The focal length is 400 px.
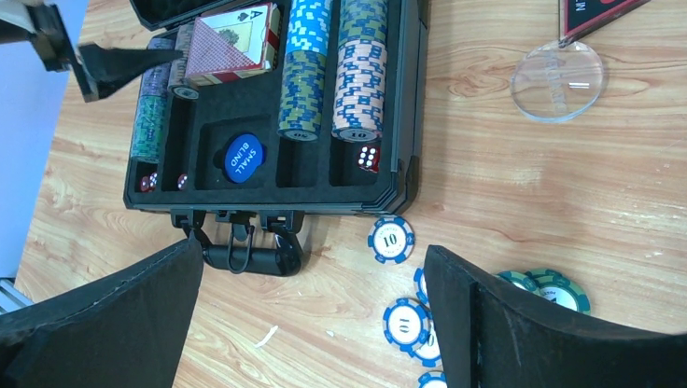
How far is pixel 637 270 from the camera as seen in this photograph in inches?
9.77

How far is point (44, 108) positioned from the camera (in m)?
0.674

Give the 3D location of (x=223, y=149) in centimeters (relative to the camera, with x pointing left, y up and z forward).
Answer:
(11.9, 4.4, 39.3)

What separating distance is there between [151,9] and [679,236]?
21.36 inches

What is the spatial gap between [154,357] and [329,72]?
0.263 metres

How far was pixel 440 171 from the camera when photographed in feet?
1.052

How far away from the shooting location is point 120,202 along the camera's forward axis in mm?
535

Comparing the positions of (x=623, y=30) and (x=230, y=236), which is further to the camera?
(x=230, y=236)

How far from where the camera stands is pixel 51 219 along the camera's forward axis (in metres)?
0.628

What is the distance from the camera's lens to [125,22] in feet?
2.010

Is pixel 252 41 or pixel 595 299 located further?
pixel 252 41

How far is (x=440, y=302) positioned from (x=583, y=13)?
254mm

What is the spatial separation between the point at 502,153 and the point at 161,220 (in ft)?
1.289

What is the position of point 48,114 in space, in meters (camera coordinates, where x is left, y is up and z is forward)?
(0.520, 0.140, 0.680)

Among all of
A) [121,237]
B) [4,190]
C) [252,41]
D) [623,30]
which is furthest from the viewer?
[4,190]

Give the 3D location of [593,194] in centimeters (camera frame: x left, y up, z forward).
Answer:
(-16.3, 0.0, 26.7)

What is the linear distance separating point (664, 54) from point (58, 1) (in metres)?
0.842

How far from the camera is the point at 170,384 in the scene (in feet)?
0.389

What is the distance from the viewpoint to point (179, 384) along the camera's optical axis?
420 mm

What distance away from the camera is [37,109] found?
2.185ft

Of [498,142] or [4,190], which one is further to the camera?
[4,190]

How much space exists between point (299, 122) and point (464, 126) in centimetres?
12.9

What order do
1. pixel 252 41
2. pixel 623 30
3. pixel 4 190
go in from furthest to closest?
pixel 4 190, pixel 252 41, pixel 623 30
